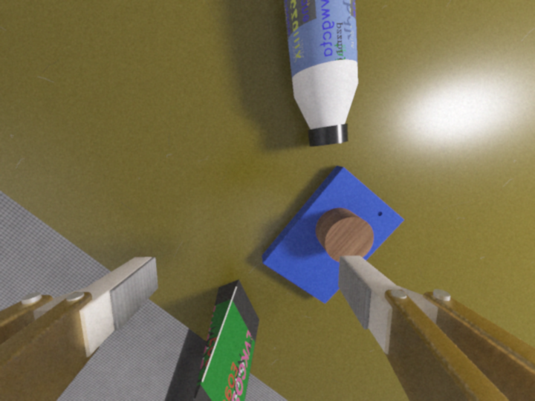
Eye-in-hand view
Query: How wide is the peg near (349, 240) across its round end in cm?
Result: 4.1
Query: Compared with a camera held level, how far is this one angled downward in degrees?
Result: 74
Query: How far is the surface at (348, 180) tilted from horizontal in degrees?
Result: 0
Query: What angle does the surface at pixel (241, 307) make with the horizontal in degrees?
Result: 78
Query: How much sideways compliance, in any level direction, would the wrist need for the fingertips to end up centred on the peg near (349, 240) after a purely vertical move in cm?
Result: 8.3
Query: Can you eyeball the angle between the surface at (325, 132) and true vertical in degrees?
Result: 65
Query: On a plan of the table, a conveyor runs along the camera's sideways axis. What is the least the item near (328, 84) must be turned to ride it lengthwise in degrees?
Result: 81
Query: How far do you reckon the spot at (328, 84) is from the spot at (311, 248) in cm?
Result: 13.7
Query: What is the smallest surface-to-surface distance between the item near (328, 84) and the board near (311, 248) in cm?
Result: 2.2
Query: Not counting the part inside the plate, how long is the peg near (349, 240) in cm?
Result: 2.6
